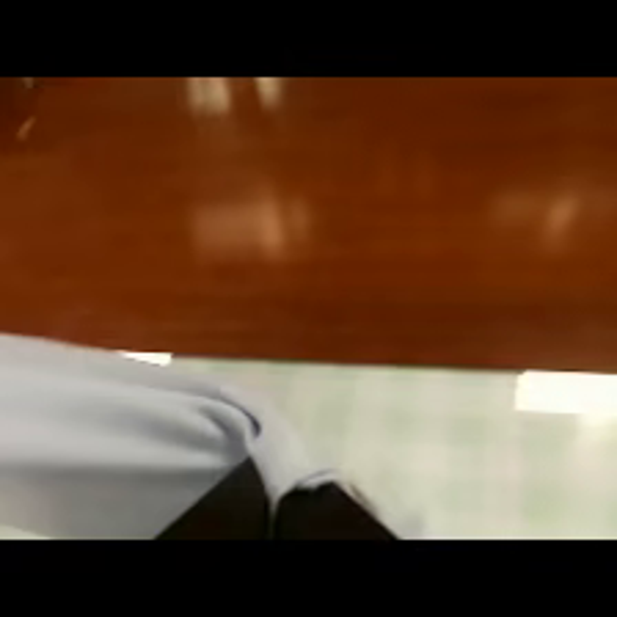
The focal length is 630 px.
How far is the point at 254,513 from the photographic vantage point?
0.494 feet

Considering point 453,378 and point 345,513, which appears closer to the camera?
point 345,513

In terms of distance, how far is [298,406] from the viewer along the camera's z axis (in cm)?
76.1

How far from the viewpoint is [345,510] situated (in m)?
0.145

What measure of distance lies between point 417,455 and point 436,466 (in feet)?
0.078

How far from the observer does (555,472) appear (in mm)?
661

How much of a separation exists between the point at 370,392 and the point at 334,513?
0.617 meters

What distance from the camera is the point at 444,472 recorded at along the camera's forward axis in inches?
26.90

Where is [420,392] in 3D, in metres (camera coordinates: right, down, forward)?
(0.178, 0.058, 0.737)

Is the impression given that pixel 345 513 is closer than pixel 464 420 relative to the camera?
Yes

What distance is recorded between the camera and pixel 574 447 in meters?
0.671

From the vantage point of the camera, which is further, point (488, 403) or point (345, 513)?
point (488, 403)

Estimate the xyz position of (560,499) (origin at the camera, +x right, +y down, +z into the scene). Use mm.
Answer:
(299, 161, 646)

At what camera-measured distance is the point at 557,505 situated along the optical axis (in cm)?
64.4

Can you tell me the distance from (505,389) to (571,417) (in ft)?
0.240

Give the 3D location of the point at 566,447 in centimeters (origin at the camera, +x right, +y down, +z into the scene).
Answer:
(31.7, 11.1, 67.3)

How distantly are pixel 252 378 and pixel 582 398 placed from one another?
0.380 m

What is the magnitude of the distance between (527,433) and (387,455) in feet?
0.501

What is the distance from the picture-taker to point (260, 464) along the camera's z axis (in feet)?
0.590

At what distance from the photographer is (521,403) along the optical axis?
0.710 m

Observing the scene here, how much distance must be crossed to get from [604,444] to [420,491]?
197 mm
